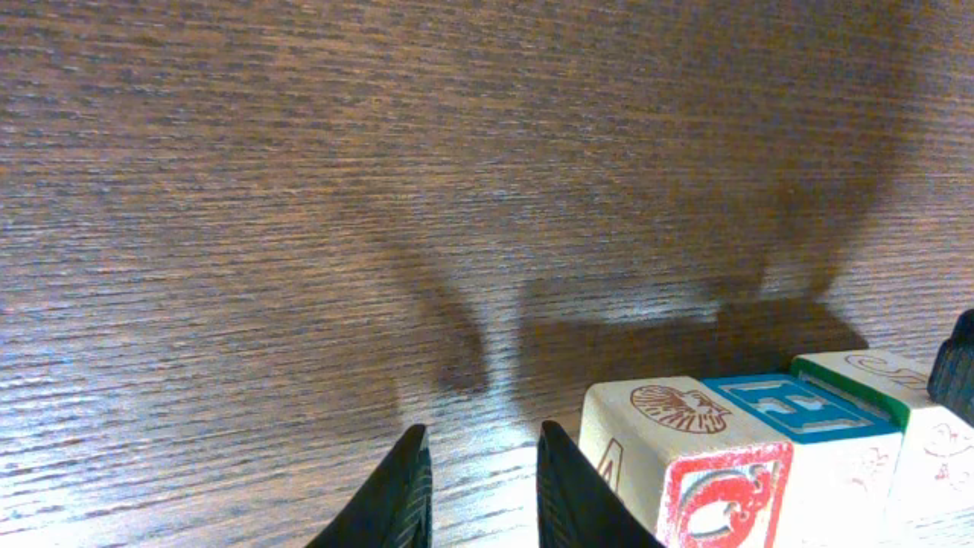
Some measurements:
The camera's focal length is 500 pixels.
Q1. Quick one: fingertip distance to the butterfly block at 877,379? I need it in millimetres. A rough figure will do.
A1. 98

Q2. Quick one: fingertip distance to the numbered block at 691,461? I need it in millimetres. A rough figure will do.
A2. 39

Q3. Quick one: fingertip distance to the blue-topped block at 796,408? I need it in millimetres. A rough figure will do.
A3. 73

